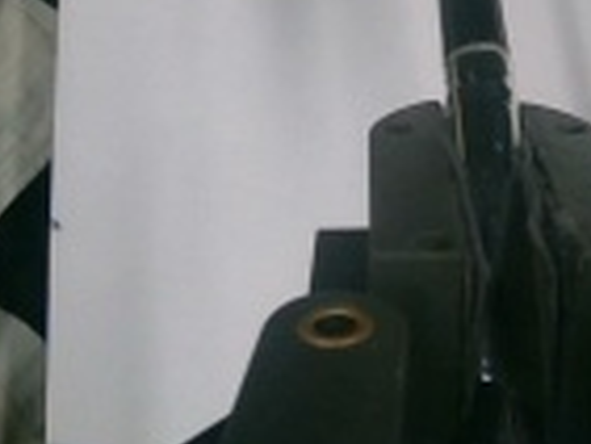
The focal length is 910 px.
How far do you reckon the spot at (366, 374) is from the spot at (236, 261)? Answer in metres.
0.209 m
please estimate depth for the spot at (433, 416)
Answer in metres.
0.079 m
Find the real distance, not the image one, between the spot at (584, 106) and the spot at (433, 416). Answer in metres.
0.218 m
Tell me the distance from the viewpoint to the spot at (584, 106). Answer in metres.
0.276 m
